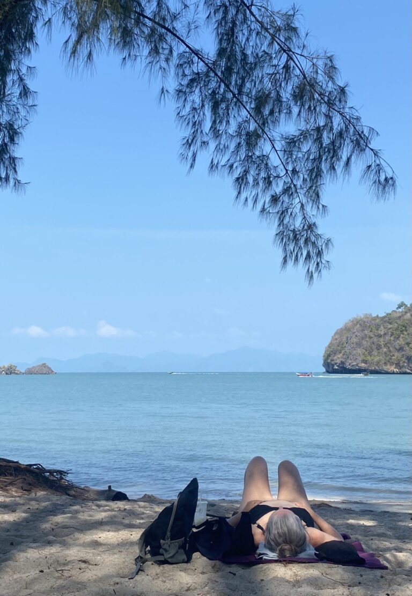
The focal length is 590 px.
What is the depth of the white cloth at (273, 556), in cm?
352.0
